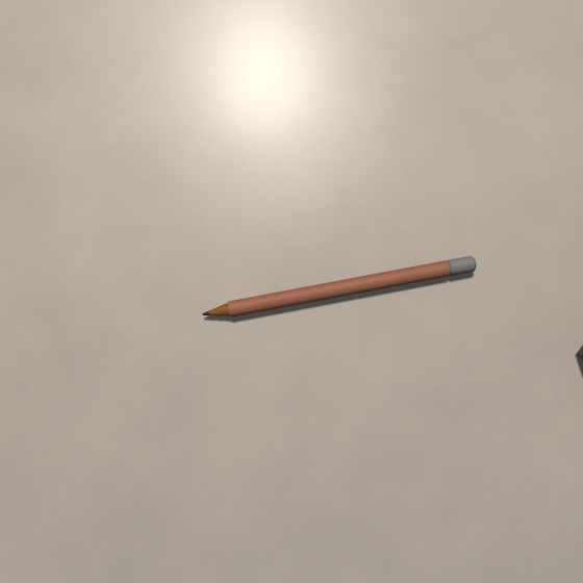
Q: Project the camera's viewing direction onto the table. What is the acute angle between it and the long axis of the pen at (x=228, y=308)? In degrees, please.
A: about 77 deg
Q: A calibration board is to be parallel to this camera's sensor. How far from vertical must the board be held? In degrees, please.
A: about 87 deg
